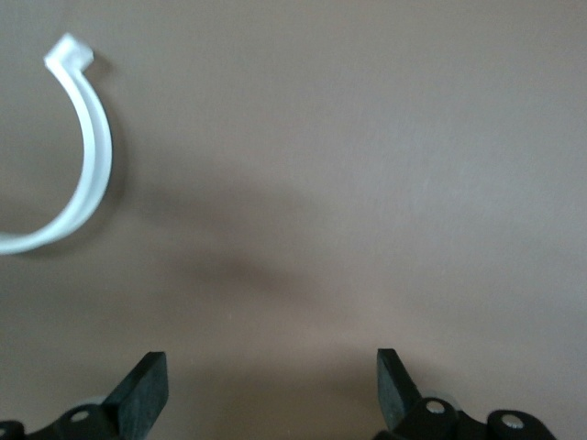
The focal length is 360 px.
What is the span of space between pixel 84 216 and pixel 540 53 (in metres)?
0.359

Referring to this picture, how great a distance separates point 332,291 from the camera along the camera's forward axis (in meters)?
0.284

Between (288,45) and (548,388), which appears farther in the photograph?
(548,388)

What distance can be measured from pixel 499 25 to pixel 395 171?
126 mm

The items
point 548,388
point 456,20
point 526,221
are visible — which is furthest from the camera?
point 548,388

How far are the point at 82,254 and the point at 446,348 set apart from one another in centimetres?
30.4

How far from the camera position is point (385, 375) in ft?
0.433

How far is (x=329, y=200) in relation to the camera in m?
0.273

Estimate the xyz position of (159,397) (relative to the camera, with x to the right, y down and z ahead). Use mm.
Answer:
(-55, 70, 142)

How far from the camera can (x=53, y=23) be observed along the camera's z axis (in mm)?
255

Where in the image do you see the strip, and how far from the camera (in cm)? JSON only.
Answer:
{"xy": [87, 156], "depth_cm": 25.2}

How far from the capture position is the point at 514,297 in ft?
0.930

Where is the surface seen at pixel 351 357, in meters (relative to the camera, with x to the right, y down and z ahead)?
(0.046, 0.110, 0.293)

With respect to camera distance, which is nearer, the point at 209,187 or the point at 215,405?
the point at 209,187

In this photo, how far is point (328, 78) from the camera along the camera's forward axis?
10.22 inches

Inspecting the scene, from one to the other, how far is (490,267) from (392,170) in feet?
0.363

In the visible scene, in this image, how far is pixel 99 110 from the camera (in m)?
0.260

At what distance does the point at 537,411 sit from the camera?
0.298 metres
